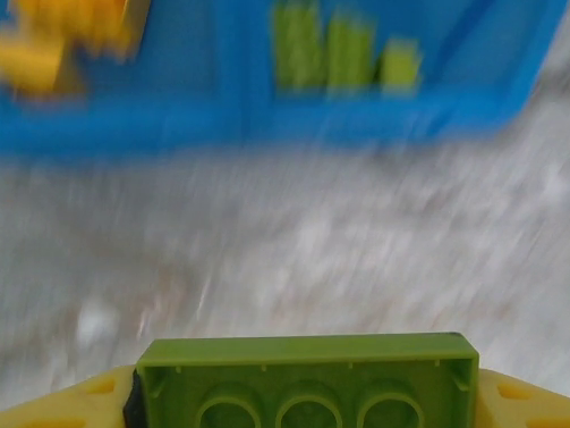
Estimate the distance from the camera to the lime brick at pixel (x=306, y=427).
8 centimeters
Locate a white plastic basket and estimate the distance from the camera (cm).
not in frame
How much distance separates the camera from the blue bin at pixel (x=160, y=129)?
22 centimeters
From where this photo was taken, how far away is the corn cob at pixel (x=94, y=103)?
corn cob not visible
Compare the point at (x=424, y=393) with the point at (x=482, y=152): which one is closer to the camera?
the point at (x=424, y=393)
